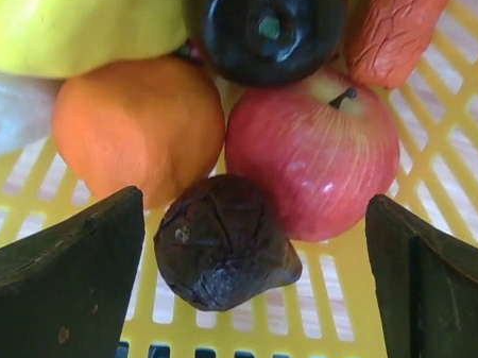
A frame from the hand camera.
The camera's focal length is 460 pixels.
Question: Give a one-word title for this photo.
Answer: Fruit

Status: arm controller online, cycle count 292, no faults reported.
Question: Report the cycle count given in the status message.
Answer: The cycle count is 292.

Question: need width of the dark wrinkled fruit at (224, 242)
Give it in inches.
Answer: 1.8 inches

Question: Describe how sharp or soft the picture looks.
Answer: The picture is a little soft and grainy, but the main objects are still clear.

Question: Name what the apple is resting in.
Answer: a yellow slatted basket

